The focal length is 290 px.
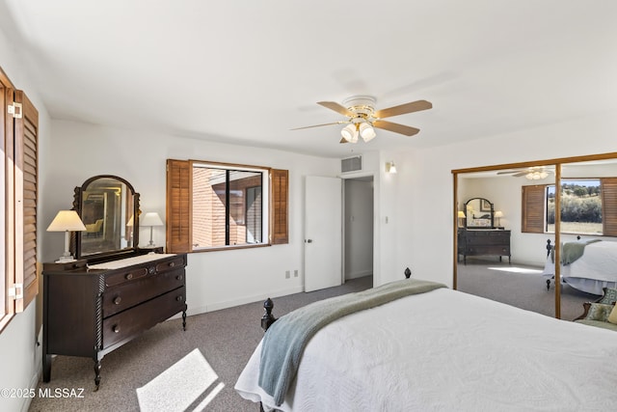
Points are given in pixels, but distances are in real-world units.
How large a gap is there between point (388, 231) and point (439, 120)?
209 cm

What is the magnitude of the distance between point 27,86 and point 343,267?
15.6 feet

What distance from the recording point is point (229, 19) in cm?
149

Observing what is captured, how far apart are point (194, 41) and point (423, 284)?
2511mm

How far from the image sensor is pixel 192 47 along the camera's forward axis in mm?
1740

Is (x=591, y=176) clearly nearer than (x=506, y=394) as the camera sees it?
No

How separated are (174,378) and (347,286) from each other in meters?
3.39

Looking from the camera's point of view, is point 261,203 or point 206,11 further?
point 261,203

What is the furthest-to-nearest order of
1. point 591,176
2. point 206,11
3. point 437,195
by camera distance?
point 437,195 > point 591,176 > point 206,11

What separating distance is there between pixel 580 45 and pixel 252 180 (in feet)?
13.1

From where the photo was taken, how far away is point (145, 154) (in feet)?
11.7

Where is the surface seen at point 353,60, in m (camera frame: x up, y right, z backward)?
(0.92, 0.28, -1.86)

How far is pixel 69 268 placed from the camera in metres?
2.48

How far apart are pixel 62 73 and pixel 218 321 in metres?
2.87

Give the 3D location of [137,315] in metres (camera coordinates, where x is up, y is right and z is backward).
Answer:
(-1.03, -1.61, -2.77)

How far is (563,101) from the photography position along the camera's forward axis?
8.38ft

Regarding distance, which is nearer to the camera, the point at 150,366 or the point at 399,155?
the point at 150,366

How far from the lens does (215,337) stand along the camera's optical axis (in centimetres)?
318

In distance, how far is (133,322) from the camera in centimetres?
272

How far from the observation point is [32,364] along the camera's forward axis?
7.43 feet

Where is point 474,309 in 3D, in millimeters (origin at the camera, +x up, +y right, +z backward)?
(-742, 1196, -2113)

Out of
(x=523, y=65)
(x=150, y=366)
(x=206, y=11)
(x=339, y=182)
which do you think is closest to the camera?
(x=206, y=11)

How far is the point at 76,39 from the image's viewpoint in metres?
1.66
